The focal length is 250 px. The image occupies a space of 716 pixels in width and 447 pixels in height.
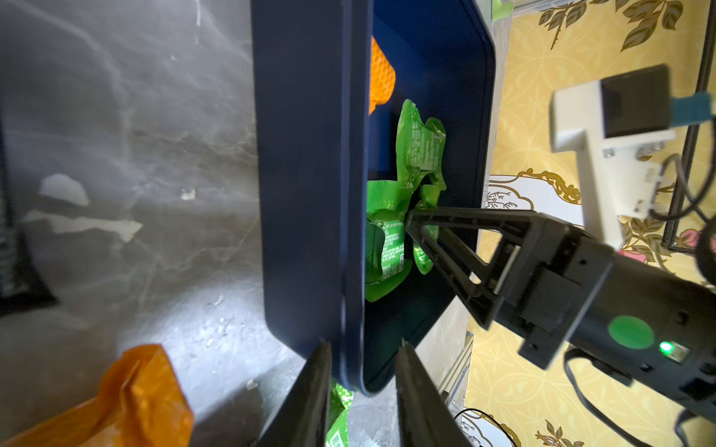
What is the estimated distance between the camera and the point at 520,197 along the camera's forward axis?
22.27 inches

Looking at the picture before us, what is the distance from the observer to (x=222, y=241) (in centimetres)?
10.7

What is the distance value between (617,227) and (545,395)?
1.987 feet

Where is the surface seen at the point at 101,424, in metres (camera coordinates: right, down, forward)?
(-0.074, 0.056, 0.071)

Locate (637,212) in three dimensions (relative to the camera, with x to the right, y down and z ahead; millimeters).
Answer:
(154, -2, 138)

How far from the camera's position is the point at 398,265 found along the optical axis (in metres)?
0.195

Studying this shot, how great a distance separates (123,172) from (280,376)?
0.399ft

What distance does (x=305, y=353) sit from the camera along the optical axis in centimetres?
11.2

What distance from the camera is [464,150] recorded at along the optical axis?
0.235 m

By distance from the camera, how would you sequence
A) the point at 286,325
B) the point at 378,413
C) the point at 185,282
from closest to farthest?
1. the point at 185,282
2. the point at 286,325
3. the point at 378,413

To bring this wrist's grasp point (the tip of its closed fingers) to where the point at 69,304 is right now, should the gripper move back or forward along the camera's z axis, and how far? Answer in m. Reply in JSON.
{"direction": "back", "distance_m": 0.021}

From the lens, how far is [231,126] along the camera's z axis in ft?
0.341

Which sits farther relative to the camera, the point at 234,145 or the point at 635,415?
the point at 635,415

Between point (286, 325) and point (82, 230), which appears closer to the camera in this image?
point (82, 230)

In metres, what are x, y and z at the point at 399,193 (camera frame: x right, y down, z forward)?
(0.031, -0.017, 0.194)

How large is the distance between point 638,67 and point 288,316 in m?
0.713

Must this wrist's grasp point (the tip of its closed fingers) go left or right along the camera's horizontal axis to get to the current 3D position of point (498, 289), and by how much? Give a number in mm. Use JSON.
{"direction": "right", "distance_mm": 78}

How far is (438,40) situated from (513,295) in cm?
17.9

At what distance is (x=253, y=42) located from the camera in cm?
10.6

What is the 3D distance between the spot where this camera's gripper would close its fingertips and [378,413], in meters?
0.211

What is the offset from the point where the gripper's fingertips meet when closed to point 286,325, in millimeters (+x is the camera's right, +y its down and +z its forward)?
(-35, -3, 22)

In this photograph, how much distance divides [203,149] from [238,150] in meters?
0.014

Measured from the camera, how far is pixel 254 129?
112 mm

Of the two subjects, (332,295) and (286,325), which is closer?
(332,295)

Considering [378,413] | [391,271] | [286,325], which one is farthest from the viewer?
[378,413]

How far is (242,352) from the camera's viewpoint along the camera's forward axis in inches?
4.77

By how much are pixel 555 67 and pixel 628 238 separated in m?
0.352
